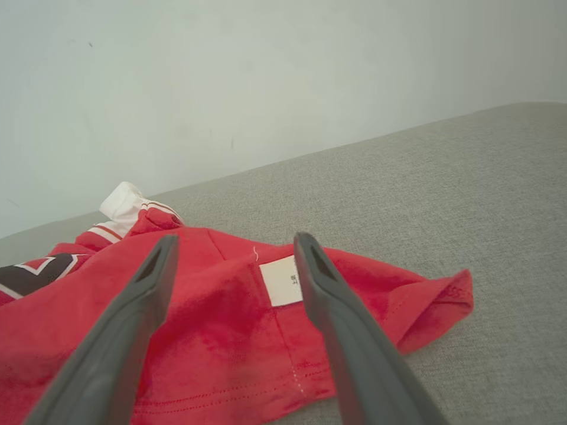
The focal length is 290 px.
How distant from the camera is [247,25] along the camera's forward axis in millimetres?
497

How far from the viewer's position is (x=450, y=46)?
1.702ft

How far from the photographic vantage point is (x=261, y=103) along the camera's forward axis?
55.3 centimetres

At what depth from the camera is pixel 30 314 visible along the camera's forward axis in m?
0.148

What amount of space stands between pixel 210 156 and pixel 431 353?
21.04 inches

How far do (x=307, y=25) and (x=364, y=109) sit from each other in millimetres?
173

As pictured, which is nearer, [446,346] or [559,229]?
[446,346]

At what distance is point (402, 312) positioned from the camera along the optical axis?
145mm

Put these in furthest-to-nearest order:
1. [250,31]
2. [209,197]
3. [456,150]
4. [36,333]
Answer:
[250,31] > [209,197] > [456,150] > [36,333]

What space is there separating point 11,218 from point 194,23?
662 mm

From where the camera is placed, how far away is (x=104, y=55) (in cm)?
50.6

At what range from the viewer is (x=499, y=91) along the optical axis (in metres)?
0.550

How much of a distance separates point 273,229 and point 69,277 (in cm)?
16.6

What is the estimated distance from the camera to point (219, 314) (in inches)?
6.11

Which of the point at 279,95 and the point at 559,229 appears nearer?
the point at 559,229

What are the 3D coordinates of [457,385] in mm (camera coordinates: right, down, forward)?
(84, 83, 139)

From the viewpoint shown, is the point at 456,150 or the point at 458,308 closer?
the point at 458,308

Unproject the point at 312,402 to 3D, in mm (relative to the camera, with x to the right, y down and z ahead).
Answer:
(15, 92, 134)

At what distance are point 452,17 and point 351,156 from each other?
1.058 ft

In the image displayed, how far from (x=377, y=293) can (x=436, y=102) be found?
0.506m

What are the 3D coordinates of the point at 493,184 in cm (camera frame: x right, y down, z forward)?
(17.3, -2.2, 25.8)

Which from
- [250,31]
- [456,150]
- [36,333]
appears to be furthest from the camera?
[250,31]

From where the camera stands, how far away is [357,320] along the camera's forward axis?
2.84 inches
